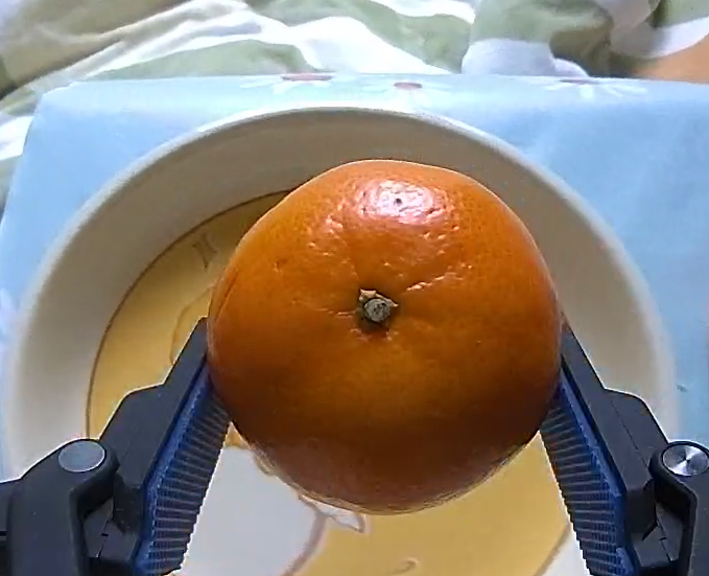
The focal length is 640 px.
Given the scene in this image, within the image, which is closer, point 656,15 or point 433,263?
point 433,263

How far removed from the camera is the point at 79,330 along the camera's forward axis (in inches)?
7.87

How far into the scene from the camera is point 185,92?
0.892 ft

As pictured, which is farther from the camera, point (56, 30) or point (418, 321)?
point (56, 30)

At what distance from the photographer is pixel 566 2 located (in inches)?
16.96

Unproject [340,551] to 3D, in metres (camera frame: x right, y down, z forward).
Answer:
(-0.005, 0.081, 0.185)

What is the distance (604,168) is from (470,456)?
0.640 ft

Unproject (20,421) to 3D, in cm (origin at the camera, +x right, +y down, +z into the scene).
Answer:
(-9.9, 4.4, 17.1)

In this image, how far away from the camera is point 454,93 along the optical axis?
267 millimetres

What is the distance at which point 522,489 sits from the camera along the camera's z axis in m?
0.19

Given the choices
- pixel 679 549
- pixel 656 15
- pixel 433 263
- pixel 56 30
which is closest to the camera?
pixel 679 549

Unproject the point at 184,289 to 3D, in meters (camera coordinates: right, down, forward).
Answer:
(-0.059, 0.001, 0.218)

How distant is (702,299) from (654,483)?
0.577ft

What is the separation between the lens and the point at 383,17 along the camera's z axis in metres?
0.52

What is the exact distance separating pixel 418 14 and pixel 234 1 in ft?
0.55

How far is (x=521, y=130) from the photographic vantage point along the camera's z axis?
25.7 cm

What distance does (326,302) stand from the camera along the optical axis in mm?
87

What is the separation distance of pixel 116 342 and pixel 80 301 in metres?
0.02

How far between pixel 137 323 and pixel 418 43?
0.38m

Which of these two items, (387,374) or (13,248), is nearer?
(387,374)

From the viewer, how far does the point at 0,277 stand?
0.23 meters

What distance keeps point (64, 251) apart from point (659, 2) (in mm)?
610

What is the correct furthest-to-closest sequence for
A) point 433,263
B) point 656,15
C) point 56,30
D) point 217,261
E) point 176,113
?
point 656,15 > point 56,30 > point 176,113 > point 217,261 > point 433,263
